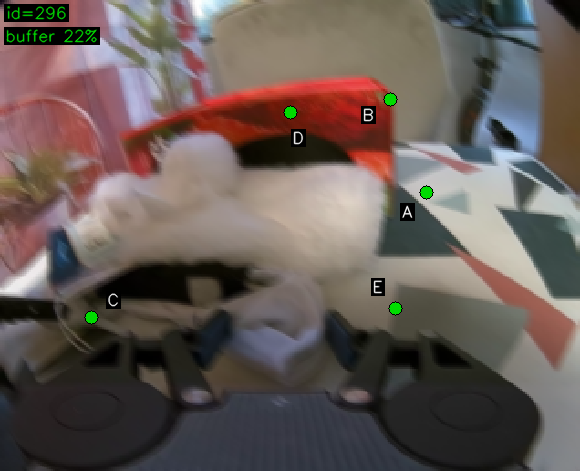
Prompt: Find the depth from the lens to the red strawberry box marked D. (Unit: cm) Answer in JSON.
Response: {"value_cm": 21.2}

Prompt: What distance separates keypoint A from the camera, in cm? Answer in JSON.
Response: {"value_cm": 28.1}

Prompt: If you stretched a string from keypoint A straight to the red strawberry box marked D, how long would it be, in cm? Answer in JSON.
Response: {"value_cm": 18.6}

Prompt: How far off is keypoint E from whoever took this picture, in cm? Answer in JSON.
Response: {"value_cm": 16.7}

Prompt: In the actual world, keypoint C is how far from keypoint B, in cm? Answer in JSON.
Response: {"value_cm": 30.6}

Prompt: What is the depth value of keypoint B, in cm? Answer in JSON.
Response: {"value_cm": 18.2}

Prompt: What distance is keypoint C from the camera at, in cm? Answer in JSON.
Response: {"value_cm": 18.2}

